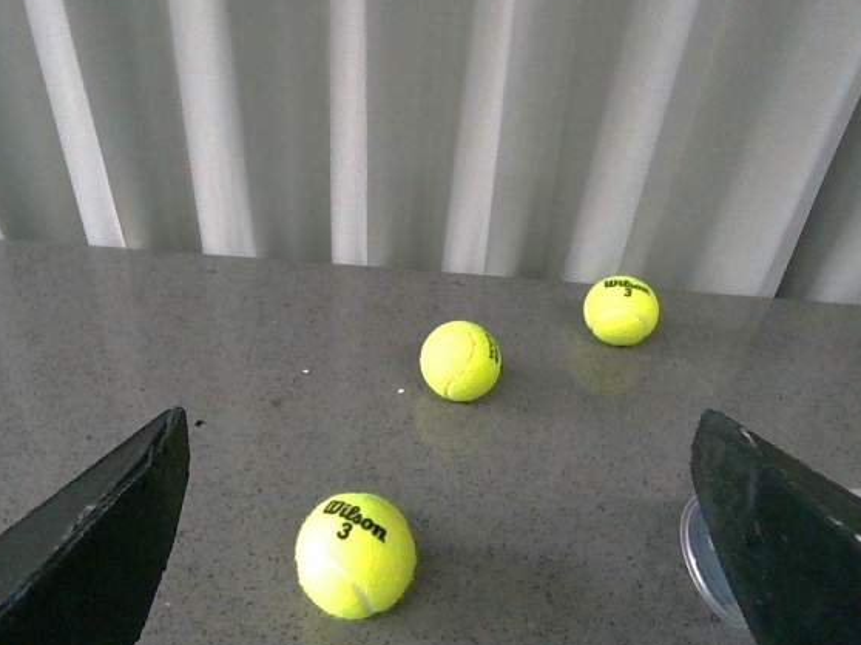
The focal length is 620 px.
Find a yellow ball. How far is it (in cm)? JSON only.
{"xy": [354, 551], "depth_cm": 32.2}
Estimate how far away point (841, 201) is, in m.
0.653
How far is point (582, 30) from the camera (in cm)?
57.9
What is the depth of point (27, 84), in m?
0.664
